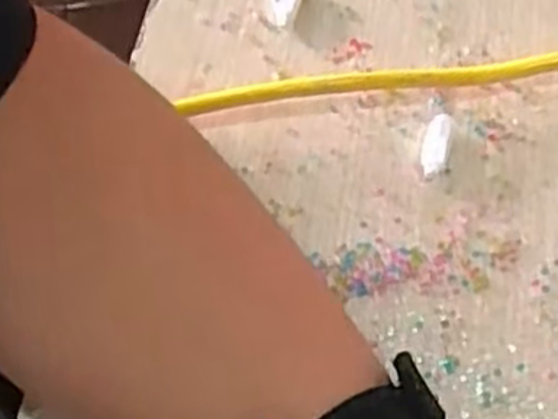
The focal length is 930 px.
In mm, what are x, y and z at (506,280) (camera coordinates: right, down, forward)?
(82, 26, 335)

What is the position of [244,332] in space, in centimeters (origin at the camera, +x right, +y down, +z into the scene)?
(-1.0, 3.5, 26.4)

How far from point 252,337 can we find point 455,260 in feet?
0.343

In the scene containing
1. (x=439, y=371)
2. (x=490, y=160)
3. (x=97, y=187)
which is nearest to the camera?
(x=97, y=187)

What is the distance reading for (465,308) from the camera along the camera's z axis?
0.330 metres

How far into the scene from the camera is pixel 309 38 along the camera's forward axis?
1.244ft

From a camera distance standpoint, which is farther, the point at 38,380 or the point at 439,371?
the point at 439,371

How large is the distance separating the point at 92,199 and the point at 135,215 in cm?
1.3

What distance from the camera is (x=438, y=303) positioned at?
0.330 m

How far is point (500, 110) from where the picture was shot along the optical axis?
1.207ft

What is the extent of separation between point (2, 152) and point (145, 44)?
128mm

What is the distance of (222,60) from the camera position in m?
0.376

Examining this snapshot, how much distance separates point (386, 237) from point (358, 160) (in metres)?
0.034

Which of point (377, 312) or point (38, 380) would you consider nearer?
point (38, 380)

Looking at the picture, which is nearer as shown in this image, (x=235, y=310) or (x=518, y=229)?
(x=235, y=310)

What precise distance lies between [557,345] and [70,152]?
18.0 cm

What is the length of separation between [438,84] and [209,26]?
0.097 metres

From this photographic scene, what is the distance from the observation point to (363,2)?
390 mm

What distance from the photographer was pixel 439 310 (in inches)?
12.94

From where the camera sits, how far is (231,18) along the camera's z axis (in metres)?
0.382

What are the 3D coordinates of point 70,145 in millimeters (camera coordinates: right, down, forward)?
(-60, -18, 265)

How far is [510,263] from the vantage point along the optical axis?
13.30 inches

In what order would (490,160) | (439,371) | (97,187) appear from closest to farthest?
(97,187) < (439,371) < (490,160)
